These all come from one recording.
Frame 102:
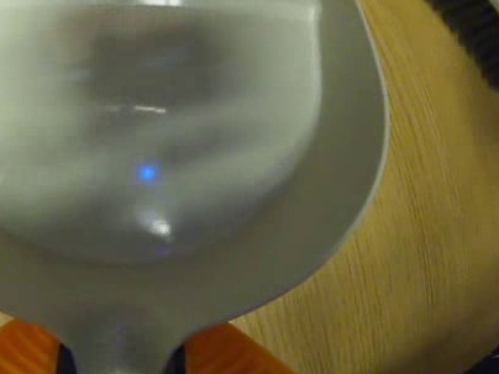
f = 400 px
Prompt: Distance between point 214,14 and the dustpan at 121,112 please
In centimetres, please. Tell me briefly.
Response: Straight line: 6.2 centimeters.

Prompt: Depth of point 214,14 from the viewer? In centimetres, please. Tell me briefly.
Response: Close to 15.0 centimeters.

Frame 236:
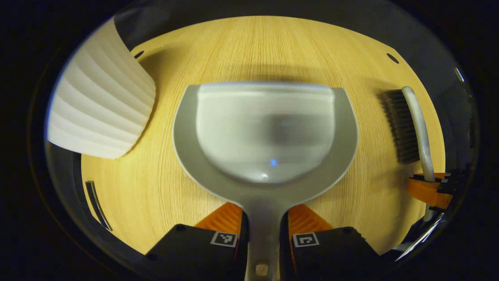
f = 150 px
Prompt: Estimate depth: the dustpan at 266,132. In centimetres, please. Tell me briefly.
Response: That's 15.4 centimeters.

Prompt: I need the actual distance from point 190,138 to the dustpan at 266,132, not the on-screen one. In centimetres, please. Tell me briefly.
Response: About 8.4 centimeters.

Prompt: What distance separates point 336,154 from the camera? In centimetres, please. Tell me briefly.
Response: I'd say 12.5 centimeters.

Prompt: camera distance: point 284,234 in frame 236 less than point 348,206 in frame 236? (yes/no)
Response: yes

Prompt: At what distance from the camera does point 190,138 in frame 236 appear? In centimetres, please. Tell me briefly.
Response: 14.8 centimeters, roughly.

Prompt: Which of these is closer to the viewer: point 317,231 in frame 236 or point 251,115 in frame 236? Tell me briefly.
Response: Point 317,231 in frame 236 is in front.

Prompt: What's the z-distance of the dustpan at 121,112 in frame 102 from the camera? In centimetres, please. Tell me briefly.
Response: Depth: 14.5 centimeters.

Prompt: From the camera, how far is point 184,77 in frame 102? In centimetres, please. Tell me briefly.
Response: Looks like 15.1 centimeters.

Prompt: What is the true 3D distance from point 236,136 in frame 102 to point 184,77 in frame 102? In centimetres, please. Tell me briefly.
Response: Around 3.4 centimeters, point to point.

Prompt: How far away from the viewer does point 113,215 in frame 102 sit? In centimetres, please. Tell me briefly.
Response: It's 14.2 centimeters away.

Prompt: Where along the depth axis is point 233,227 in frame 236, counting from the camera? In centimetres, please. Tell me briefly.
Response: Maybe 8.1 centimeters.

